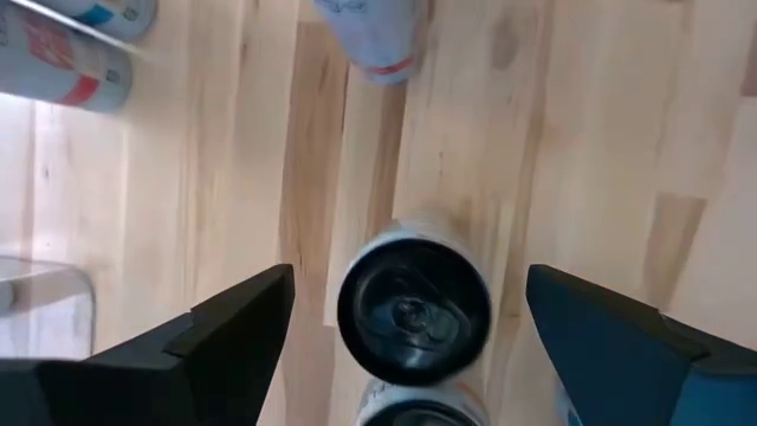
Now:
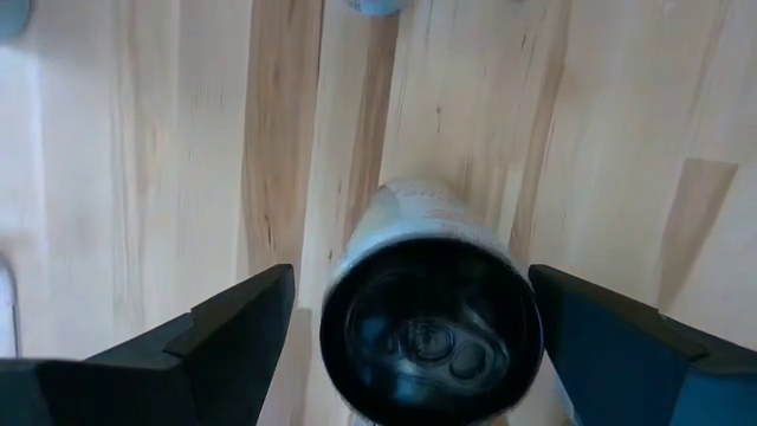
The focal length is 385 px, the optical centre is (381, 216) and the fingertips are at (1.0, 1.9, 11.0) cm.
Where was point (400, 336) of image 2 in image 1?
[394, 314]
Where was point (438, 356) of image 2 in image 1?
[421, 327]
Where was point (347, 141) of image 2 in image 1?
[365, 183]
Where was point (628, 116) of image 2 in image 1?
[603, 159]
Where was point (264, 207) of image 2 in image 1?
[297, 240]
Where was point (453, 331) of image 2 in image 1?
[432, 310]
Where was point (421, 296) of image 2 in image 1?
[410, 285]
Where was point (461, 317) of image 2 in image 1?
[438, 300]
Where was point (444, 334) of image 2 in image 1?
[425, 312]
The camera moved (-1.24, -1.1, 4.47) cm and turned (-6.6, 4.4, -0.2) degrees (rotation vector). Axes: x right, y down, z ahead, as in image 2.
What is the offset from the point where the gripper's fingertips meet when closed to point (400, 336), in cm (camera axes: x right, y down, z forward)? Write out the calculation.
Match in image 1: (394, 314)
Lens distortion: small
Without the rotation = (394, 314) rotated by (6.6, -4.4, 0.2) degrees = (364, 268)
Parallax in y = 268 - 336 = -68 px
Pixels from centre = 268 - 216 = 52 px
Depth = (focal length · move down - pixels from centre · move ahead) / parallax = (385 · (-1.1) - 52 · 4.47) / (-68) = (-423.5 - 232.44) / (-68) = -655.94 / (-68) = 9.6 cm
Right of the camera = (x - centre x) · depth / focal length = (400 - 381) · 9.6 / 385 = 0.5 cm
Down from the camera = (y - centre y) · depth / focal length = (336 - 216) · 9.6 / 385 = 3.0 cm
Offset = (right, down, depth) - fingertips = (0.5, 3.0, 9.6) - (1.0, 1.9, 11.0) = (-0.5, 1.1, -1.4) cm
Is that point where the fingertips would close? yes
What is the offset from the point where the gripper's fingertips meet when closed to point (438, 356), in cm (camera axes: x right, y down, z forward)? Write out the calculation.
Match in image 1: (421, 327)
Lens distortion: small
Without the rotation = (421, 327) rotated by (6.6, -4.4, 0.2) degrees = (390, 280)
Parallax in y = 280 - 356 = -76 px
Pixels from centre = 280 - 216 = 64 px
Depth = (focal length · move down - pixels from centre · move ahead) / parallax = (385 · (-1.1) - 64 · 4.47) / (-76) = (-423.5 - 286.08) / (-76) = -709.58 / (-76) = 9.3 cm
Right of the camera = (x - centre x) · depth / focal length = (438 - 381) · 9.3 / 385 = 1.4 cm
Down from the camera = (y - centre y) · depth / focal length = (356 - 216) · 9.3 / 385 = 3.4 cm
Offset = (right, down, depth) - fingertips = (1.4, 3.4, 9.3) - (1.0, 1.9, 11.0) = (0.4, 1.5, -1.7) cm
Is that point where the fingertips would close? yes
